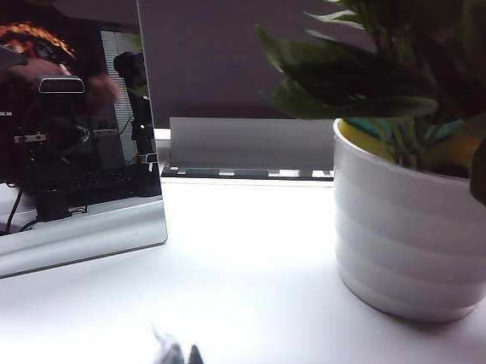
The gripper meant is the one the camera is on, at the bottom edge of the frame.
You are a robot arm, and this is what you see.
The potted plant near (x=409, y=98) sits 16.0 cm from the gripper's fingertips.
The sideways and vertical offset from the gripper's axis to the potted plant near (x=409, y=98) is 9.8 cm right and 3.4 cm up.
